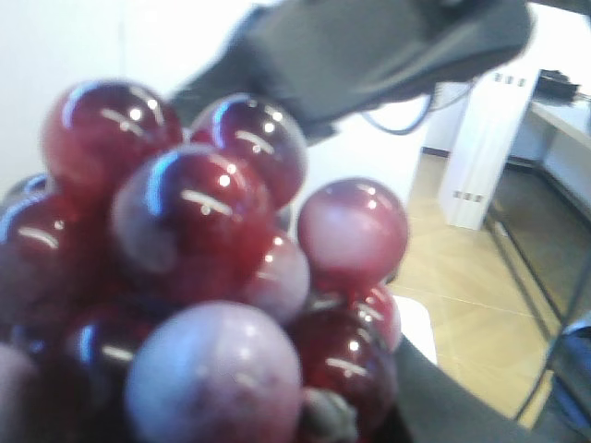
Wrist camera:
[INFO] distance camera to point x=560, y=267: 2.1 m
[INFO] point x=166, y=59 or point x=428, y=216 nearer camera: point x=166, y=59
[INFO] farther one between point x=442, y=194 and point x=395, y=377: point x=442, y=194
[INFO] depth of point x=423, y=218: 2.4 m
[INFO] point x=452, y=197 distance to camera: 2.4 m
